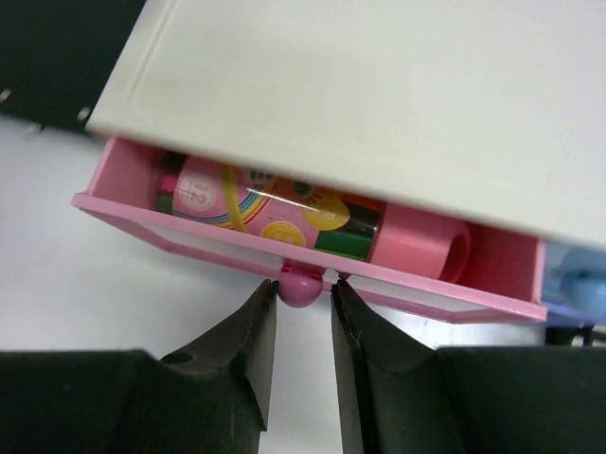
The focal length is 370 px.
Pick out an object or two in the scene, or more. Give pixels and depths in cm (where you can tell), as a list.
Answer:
- pink drawer (189, 244)
- pink case (275, 203): 13.6 cm
- blue drawer (578, 284): 14.6 cm

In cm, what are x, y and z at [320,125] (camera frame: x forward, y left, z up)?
(12.2, -0.4, 3.4)

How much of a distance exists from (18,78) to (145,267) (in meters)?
0.203

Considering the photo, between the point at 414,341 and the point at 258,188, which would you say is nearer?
the point at 414,341

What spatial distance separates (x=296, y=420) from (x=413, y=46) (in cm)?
22.2

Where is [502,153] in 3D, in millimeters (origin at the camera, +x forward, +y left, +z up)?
(118, -62, 24)

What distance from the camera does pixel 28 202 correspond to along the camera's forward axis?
0.933 feet

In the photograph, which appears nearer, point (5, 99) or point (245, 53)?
point (245, 53)

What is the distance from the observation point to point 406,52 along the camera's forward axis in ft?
0.423

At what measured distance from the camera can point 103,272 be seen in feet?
0.881

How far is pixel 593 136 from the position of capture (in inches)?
4.70

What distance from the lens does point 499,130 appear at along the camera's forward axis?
12.0 cm

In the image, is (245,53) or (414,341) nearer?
(414,341)

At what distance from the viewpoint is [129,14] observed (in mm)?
326

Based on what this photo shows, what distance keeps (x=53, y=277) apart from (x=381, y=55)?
0.887 feet

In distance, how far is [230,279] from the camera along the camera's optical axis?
26.5 centimetres

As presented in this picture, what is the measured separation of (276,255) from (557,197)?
9.1 centimetres

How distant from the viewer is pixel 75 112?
0.297 m
